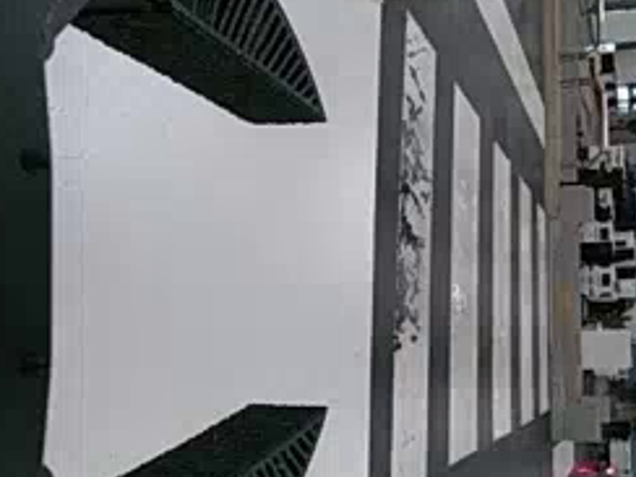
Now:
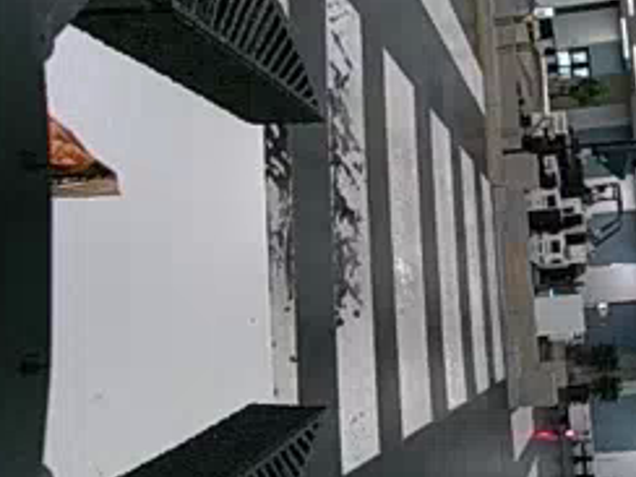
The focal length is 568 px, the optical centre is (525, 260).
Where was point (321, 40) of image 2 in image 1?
[401, 74]
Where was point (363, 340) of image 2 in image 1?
[418, 365]
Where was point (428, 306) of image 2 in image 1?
[481, 334]
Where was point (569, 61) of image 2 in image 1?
[628, 95]
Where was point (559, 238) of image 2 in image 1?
[609, 271]
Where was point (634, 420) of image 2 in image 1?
out of view
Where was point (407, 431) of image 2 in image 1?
[453, 458]
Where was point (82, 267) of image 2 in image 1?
[234, 311]
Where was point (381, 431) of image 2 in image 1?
[429, 456]
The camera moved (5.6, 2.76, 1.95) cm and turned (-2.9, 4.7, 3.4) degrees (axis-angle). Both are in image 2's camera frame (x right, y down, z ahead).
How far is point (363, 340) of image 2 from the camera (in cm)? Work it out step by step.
Same point in image 1: (418, 365)
Lens distortion: small
With the camera's turn undone = (418, 365) rotated by (2.9, -4.7, -3.4) degrees = (376, 345)
Disparity in x = 376 - 363 = 13 px
Pixels from centre = 376 - 525 = -149 px
Depth = (focal length * move right - pixels from centre * move ahead) / disparity = (568 * 5.6 - (-149) * 1.95) / 13 = (3180.8 - (-290.55)) / 13 = 3471.35 / 13 = 267.0 cm
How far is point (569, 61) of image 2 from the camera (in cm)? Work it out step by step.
Same point in image 1: (628, 95)
Lens distortion: small
With the camera's turn undone = (628, 95) rotated by (2.9, -4.7, -3.4) degrees = (571, 61)
Disparity in x = 571 - 569 = 2 px, too small to triangulate
Depth: about 1416.2 cm
